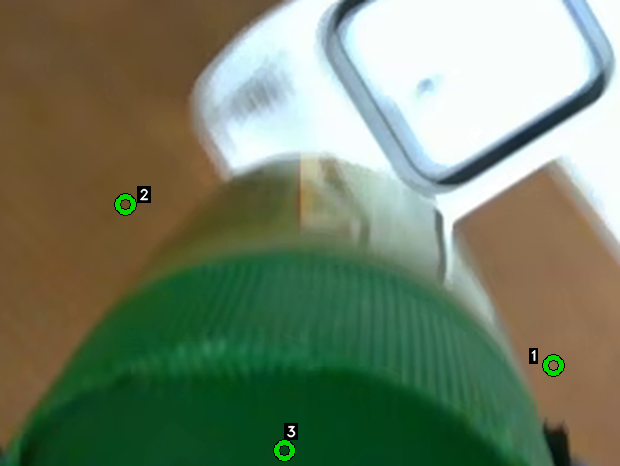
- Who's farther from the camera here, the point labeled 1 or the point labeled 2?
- The point labeled 1
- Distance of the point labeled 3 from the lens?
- 2.7 inches
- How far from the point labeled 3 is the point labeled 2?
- 7.9 inches
